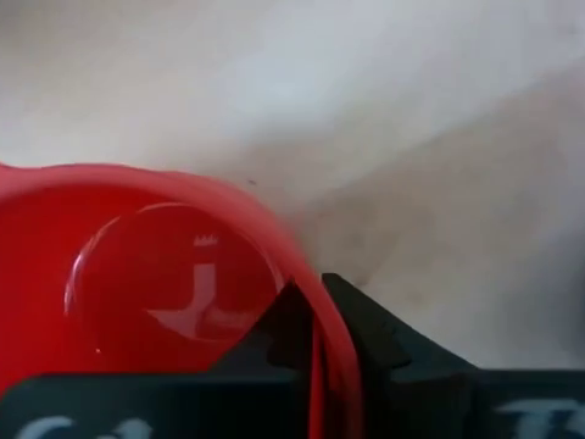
Q1. Estimate how far from the lens the surface at x=92, y=162 is. Report lengths in cm.
A1. Around 11.2 cm

Q2. Estimate how far from the lens the surface at x=567, y=220 is. Report lengths in cm.
A2. Around 11.4 cm

Q3. Estimate how far from the lens the surface at x=173, y=361 is. Report lengths in cm.
A3. Around 11.9 cm

Q4. Estimate how far from the lens the surface at x=457, y=37 is. Report lengths in cm.
A4. Around 10.7 cm

Q5. Estimate how far from the lens the surface at x=547, y=368 is. Report lengths in cm.
A5. Around 12.0 cm

